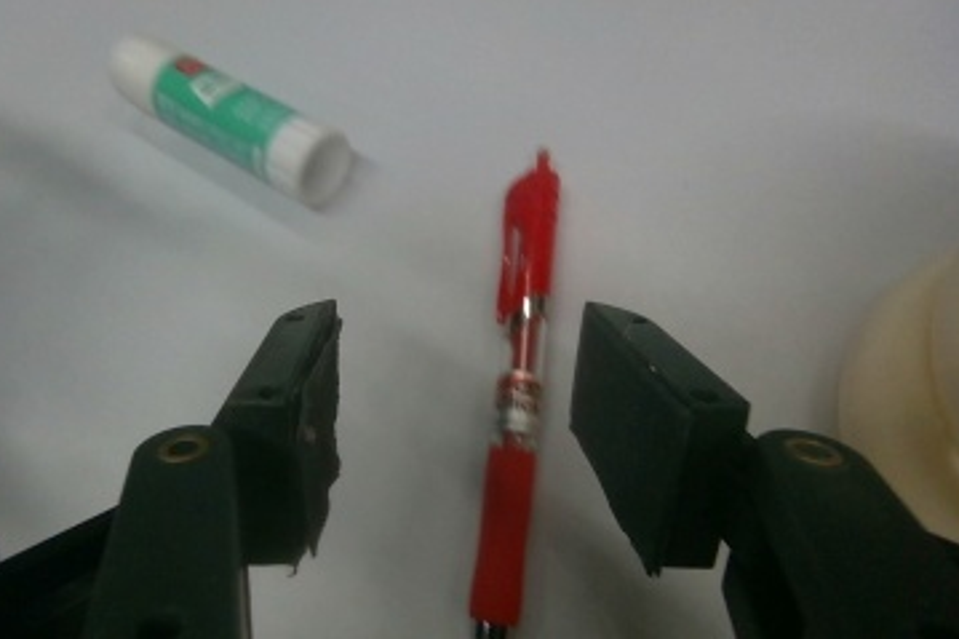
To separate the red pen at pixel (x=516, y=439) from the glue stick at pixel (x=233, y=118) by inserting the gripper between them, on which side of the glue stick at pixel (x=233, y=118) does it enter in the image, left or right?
right

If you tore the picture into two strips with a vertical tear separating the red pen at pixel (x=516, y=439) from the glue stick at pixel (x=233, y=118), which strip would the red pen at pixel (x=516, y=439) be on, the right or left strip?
right

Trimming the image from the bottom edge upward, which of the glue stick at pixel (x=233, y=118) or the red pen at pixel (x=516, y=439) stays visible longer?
the glue stick

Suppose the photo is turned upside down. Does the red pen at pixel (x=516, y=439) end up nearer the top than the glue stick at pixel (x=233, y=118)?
yes

